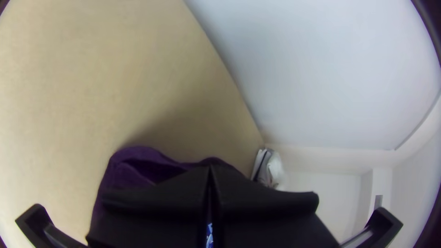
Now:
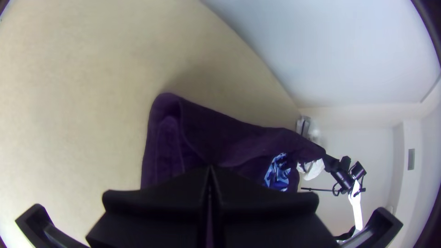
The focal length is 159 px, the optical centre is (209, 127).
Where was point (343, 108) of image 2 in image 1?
[311, 151]
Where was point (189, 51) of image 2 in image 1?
[163, 43]
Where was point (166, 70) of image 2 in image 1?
[138, 50]
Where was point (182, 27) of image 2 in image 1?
[165, 23]
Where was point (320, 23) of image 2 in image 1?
[300, 58]
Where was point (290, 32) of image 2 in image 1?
[269, 63]
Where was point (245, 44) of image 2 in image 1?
[219, 59]
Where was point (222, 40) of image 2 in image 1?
[197, 47]
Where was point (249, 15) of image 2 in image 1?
[234, 39]
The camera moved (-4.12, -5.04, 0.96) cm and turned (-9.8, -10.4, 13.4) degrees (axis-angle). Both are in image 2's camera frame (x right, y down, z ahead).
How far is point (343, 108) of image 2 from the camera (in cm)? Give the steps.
Same point in image 1: (311, 151)
Lens distortion: too large to triangulate
Depth by eye ≈ 91.5 cm
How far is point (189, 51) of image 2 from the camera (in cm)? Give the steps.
Same point in image 1: (163, 43)
Lens distortion: too large to triangulate
Depth by eye ≈ 20.5 cm
